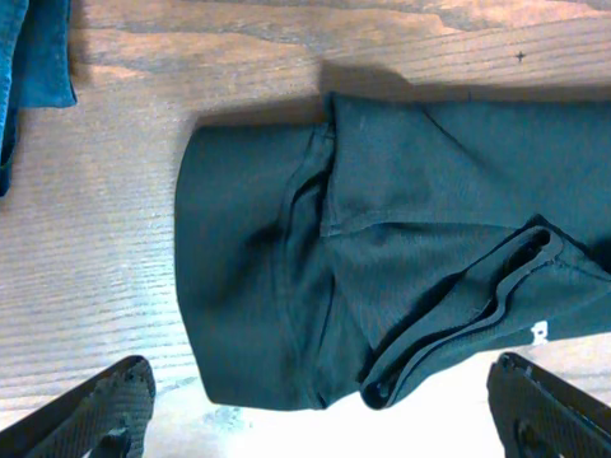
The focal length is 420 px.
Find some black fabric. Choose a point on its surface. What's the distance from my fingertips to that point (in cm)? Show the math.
Where the fingertips would meet: at (318, 375), depth ~ 9.5 cm
Black fabric: at (402, 229), depth ~ 24.9 cm
Forward = object depth - fingertip depth = 24.9 - 9.5 = 15.4 cm
Right of the fingertips ~ 4.9 cm
Down from the fingertips ~ -3.4 cm
Straight-line distance = sqrt(forward**2 + right**2 + down**2) = sqrt(15.4**2 + 4.9**2 + (-3.4)**2) = 16.5 cm
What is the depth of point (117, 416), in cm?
8.0
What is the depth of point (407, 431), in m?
0.296
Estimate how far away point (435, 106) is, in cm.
23.6
